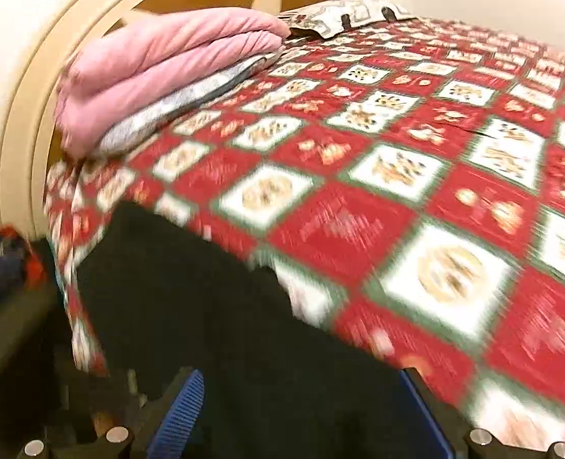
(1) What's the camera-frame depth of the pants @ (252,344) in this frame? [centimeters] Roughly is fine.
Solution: 18
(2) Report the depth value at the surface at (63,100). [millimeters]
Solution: 550
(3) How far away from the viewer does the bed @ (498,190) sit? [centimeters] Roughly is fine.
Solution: 25
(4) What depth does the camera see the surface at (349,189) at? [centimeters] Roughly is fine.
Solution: 29
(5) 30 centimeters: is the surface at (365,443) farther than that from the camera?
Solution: No
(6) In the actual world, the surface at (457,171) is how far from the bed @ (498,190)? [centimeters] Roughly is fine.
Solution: 5
